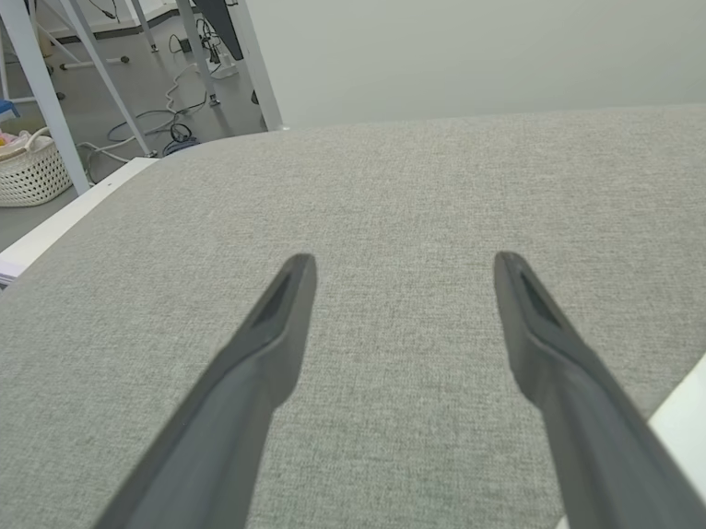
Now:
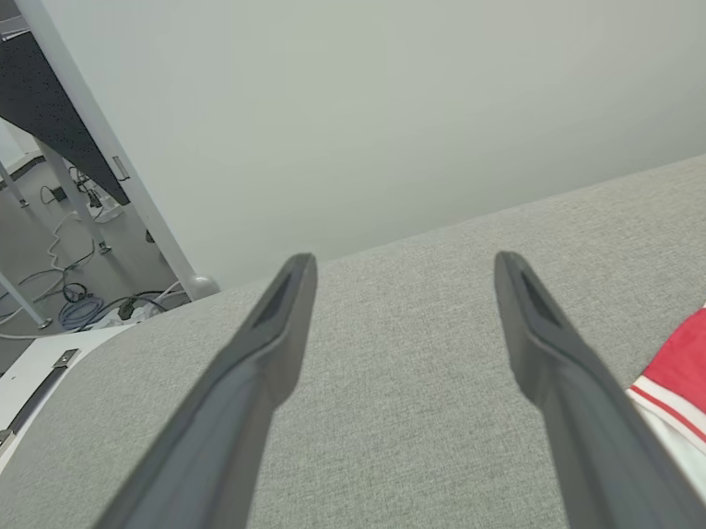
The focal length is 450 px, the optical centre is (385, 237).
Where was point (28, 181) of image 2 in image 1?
[161, 29]
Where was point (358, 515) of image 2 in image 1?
[369, 340]
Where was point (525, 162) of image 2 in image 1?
[675, 75]
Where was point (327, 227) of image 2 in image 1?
[424, 103]
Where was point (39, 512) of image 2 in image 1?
[77, 265]
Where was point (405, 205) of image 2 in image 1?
[515, 96]
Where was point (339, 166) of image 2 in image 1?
[454, 33]
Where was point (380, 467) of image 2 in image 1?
[406, 303]
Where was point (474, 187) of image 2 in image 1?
[602, 93]
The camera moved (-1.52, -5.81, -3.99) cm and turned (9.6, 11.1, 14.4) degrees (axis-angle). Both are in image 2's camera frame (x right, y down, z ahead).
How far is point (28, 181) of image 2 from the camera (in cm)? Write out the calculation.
Match in image 1: (161, 29)
Lens distortion: too large to triangulate
Depth ≈ 241.2 cm
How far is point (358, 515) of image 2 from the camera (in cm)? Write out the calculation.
Match in image 1: (369, 340)
Lens distortion: small
With the camera's turn undone = (369, 340) rotated by (-9.6, -11.1, -14.4) degrees = (316, 438)
Shift in y = 438 - 515 = -77 px
Pixels from centre = 438 - 237 = 201 px
Depth = (focal length × move down - pixels from centre × move ahead) / shift = (450 × (-5.81) - 201 × (-3.99)) / (-77) = (-2614.5 - (-801.99)) / (-77) = -1812.51 / (-77) = 23.5 cm
